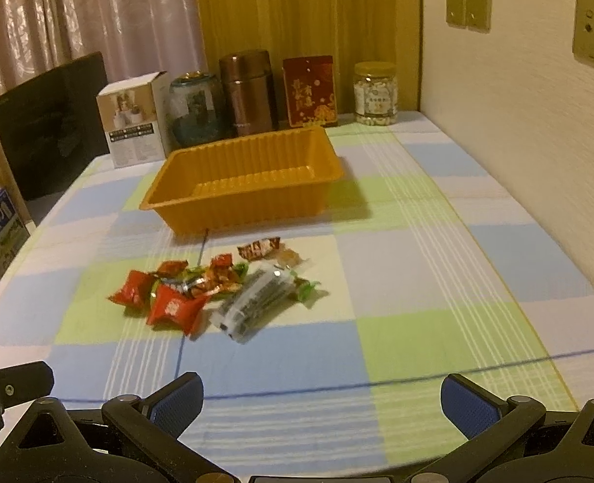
Which object, point (267, 361) or point (388, 295), has more distance to the camera?
a) point (388, 295)
b) point (267, 361)
-> a
Which object, point (273, 481) or point (309, 23), has more distance to the camera?
a) point (273, 481)
b) point (309, 23)
-> b
Which object, point (71, 105) or point (293, 370), has more distance to the camera?
a) point (293, 370)
b) point (71, 105)
-> b
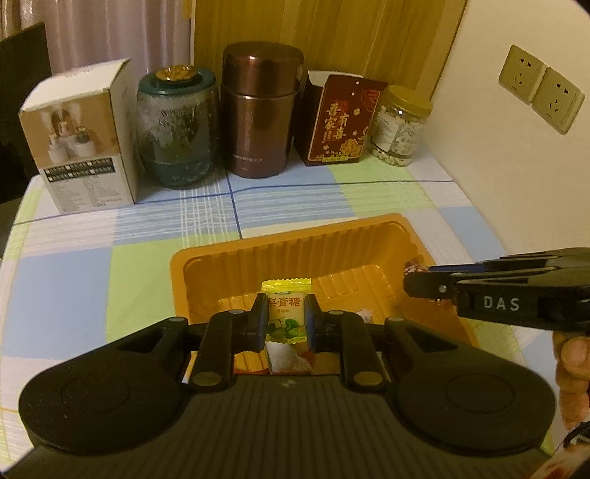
Which object, point (110, 334) or point (275, 17), has more distance to the camera?
a) point (110, 334)
b) point (275, 17)
-> b
Which object, point (383, 44) or point (122, 318), has more distance to the camera?
a) point (122, 318)
b) point (383, 44)
-> b
Which object, point (286, 367) or point (191, 345), has more distance to the camera?
a) point (286, 367)
b) point (191, 345)
-> a
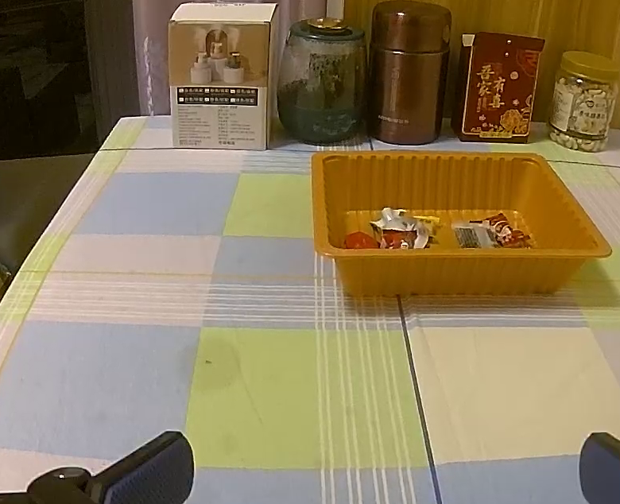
Which object, point (238, 13) or point (81, 431), has more distance to the camera?
a) point (81, 431)
b) point (238, 13)
-> b
Which object, point (97, 300) or point (308, 184), has more distance to the camera?
a) point (97, 300)
b) point (308, 184)
-> b
Which object, point (5, 382) or point (106, 269), has more distance to the camera?
a) point (106, 269)
b) point (5, 382)
-> a
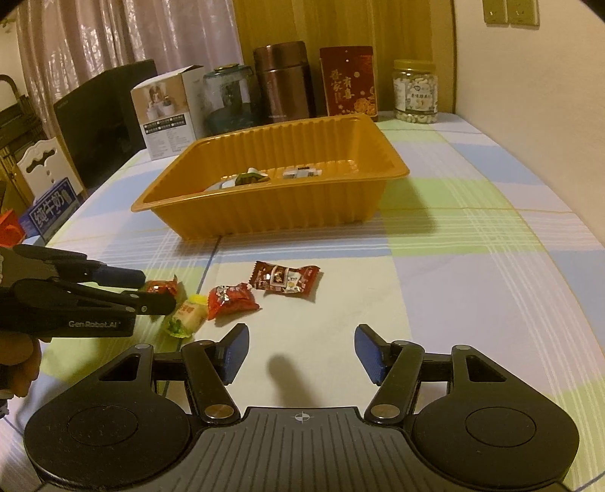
Which object, point (434, 279) or point (73, 198), has more distance to the camera?
a) point (434, 279)
b) point (73, 198)
-> b
Which object, point (281, 101) or point (86, 130), has more distance to the camera?
a) point (281, 101)
b) point (86, 130)
-> b
Which object, point (358, 228) or point (411, 361), has more distance to the camera?
a) point (411, 361)
b) point (358, 228)
-> b
